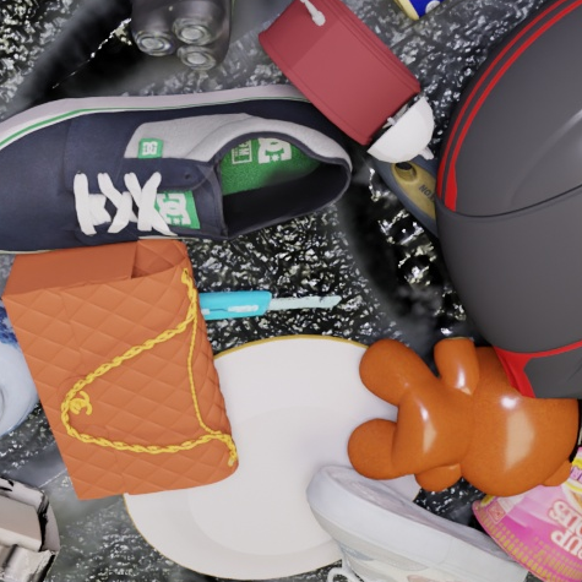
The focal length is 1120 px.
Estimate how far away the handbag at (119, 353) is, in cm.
69.2
